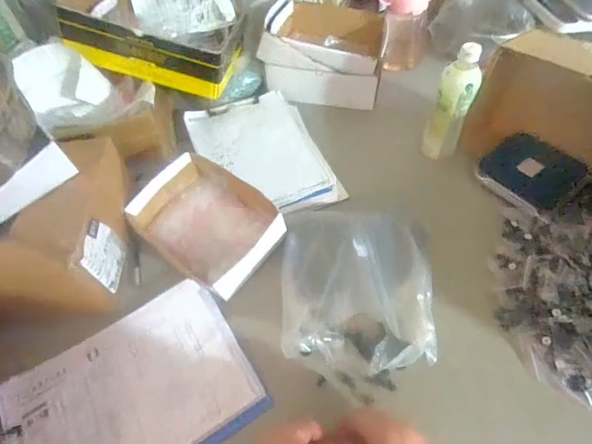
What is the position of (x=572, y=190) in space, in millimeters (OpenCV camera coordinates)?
(457, -53, 618)

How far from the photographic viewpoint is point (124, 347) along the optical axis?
0.534m

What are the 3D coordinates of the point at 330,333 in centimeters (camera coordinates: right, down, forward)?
(4.6, 14.7, 49.3)

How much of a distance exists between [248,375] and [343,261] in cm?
20.1

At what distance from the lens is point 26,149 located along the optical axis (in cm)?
50.7

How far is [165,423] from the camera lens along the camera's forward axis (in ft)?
1.573

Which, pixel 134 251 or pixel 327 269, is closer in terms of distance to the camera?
pixel 327 269

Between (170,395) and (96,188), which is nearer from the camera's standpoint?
(170,395)

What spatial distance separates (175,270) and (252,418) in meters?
0.254

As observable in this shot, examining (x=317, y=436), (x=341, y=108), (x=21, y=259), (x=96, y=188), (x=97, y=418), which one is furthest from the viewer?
(x=341, y=108)

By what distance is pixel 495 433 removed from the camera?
464 mm

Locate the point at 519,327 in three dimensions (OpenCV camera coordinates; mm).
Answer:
(312, 148, 523)

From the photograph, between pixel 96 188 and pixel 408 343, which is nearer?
pixel 408 343

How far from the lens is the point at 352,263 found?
1.720 feet

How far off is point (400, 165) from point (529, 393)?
0.426 m

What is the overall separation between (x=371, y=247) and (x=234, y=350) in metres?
0.246

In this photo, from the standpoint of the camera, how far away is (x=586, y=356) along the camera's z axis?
0.482m

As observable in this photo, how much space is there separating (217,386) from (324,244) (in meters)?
0.247

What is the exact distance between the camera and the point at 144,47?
2.207 ft

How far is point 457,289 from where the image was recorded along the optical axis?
0.566 m

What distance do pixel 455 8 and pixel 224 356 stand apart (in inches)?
38.09

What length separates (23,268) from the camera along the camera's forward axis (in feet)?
1.751

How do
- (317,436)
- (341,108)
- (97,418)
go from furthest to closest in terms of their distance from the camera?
(341,108) → (97,418) → (317,436)
